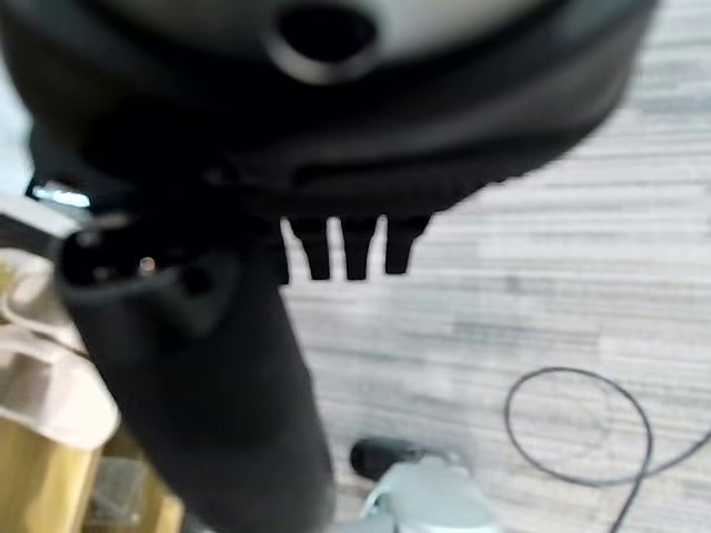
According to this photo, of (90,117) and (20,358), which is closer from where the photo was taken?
(90,117)

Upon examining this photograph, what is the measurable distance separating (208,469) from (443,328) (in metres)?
0.529

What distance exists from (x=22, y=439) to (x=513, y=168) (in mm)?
639

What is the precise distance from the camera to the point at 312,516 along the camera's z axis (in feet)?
0.388

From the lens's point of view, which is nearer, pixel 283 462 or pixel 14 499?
pixel 283 462

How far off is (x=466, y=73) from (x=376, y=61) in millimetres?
13

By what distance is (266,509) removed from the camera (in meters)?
0.099

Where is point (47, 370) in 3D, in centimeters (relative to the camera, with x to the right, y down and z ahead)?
(-37.3, 11.1, 39.9)

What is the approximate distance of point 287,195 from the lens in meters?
0.063

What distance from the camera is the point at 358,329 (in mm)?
617

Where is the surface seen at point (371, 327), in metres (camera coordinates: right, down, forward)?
(0.032, 0.090, 0.610)

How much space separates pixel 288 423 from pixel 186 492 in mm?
31

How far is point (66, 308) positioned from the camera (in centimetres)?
6.1

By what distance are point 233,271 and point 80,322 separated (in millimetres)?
28

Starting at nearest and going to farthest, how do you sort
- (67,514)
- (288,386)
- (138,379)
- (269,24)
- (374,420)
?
(269,24) < (138,379) < (288,386) < (67,514) < (374,420)

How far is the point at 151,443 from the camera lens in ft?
0.256

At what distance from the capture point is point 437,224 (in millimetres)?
623

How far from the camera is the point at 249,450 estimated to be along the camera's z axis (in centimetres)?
8.4

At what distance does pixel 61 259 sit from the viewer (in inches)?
2.53

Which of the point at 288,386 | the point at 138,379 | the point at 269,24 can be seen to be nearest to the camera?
the point at 269,24

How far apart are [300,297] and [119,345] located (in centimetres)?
61.1

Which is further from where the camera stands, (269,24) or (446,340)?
(446,340)

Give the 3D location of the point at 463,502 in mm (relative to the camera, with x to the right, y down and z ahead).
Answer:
(101, 206, 304)
